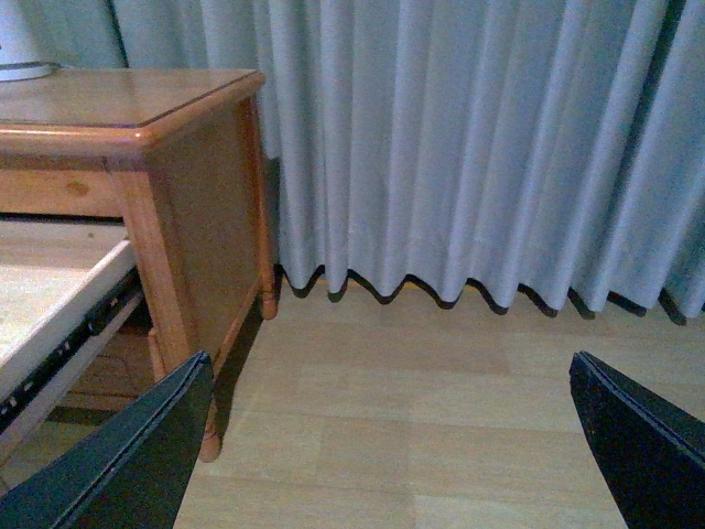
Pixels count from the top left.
distance from fingertips to the nightstand at (165, 121) (cm): 42
